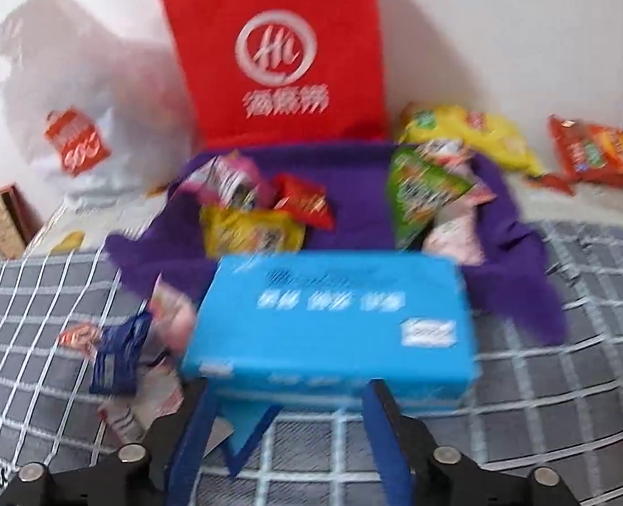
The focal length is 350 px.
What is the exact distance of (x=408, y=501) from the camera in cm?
6.3

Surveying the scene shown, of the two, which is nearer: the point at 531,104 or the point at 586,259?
the point at 586,259

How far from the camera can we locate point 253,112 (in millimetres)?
391

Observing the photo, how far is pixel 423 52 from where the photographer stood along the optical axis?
1.377 feet

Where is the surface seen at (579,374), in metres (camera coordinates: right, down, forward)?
(0.195, 0.078, 0.189)

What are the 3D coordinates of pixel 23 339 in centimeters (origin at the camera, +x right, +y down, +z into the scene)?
(-29.6, 7.9, 26.7)

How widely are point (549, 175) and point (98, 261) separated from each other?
22.11 inches

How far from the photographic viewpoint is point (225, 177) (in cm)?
29.8

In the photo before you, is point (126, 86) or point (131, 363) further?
point (126, 86)

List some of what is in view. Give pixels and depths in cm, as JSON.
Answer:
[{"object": "blue box", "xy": [333, 326], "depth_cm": 17.9}, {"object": "purple cloth", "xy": [350, 177], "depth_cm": 38.7}]

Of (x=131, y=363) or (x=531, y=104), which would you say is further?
(x=531, y=104)

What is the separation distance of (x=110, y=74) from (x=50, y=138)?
0.444 feet

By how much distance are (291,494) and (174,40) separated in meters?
0.440

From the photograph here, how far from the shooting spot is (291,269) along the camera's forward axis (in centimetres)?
21.1

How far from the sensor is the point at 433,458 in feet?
0.231

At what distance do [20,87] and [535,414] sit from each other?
590 mm

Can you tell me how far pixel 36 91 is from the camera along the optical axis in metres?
0.296

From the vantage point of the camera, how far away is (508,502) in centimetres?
5.6
